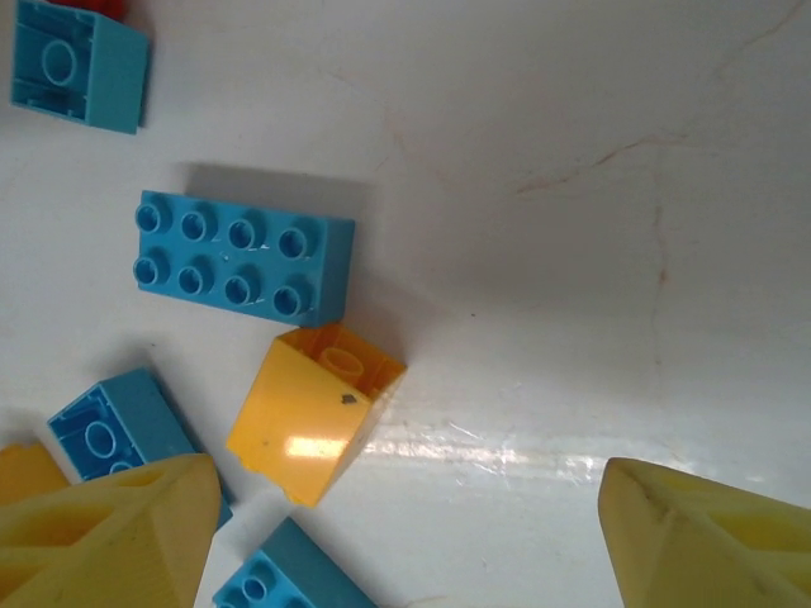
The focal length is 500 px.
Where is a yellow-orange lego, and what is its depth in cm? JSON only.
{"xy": [322, 389], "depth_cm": 12.9}
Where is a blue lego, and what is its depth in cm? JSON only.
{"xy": [260, 262], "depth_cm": 14.3}
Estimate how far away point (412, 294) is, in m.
0.151
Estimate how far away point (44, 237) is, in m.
0.190
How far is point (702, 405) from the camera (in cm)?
13.2
